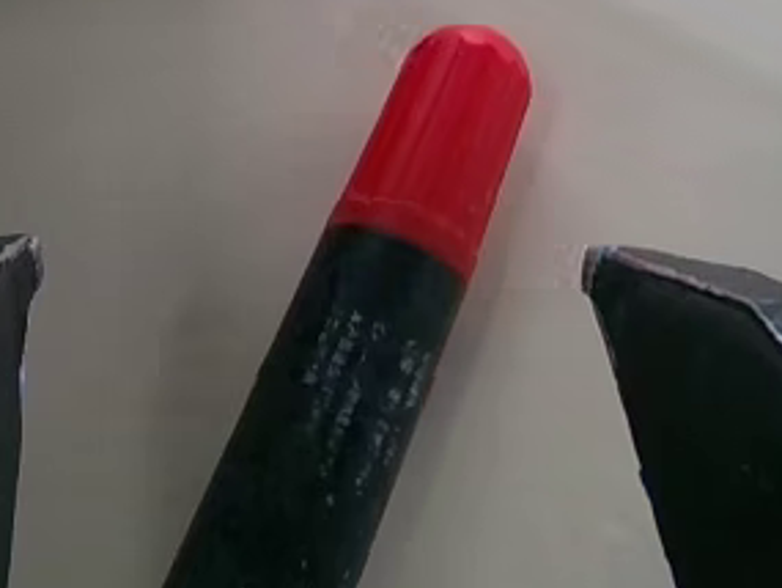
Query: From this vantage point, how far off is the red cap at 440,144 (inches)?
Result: Close to 5.2 in.
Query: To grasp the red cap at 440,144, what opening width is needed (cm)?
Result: About 1.7 cm across.
